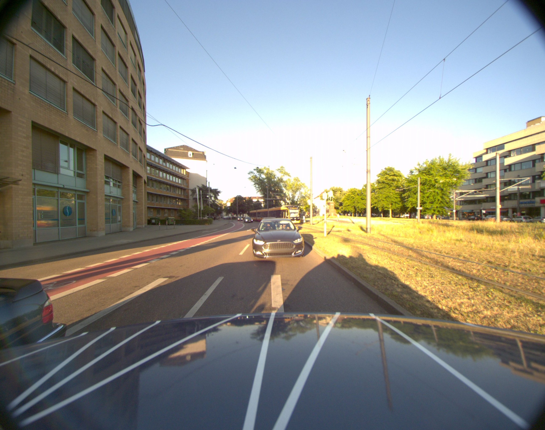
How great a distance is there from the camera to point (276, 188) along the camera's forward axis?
232 feet

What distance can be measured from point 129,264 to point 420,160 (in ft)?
212

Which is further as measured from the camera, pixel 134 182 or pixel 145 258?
pixel 134 182

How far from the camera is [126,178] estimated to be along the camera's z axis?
20.1m

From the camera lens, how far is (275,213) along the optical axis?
39.2 m

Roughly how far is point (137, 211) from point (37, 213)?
567 inches

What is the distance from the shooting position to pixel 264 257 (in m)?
6.15

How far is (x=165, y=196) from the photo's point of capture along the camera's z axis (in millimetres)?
47559

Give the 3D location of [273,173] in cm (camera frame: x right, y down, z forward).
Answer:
(-22, -1553, 6855)

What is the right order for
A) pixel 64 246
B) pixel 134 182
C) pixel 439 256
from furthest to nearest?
1. pixel 134 182
2. pixel 64 246
3. pixel 439 256

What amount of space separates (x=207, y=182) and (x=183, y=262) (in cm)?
6124

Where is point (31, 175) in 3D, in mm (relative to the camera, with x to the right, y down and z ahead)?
(-12957, -2234, 10224)

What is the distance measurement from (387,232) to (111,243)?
20944 millimetres

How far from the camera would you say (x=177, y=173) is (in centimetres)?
5092

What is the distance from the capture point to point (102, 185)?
15576mm

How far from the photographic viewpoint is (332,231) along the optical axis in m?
19.2

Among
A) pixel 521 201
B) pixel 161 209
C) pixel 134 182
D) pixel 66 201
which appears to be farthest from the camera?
pixel 521 201

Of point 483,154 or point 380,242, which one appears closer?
point 380,242

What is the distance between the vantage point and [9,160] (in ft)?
30.9

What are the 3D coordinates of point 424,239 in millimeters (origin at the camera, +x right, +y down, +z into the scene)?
(9359, 1385, 11849)

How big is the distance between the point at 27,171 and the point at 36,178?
147cm

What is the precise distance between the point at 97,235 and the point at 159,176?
34145 mm

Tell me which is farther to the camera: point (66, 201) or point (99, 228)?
point (99, 228)
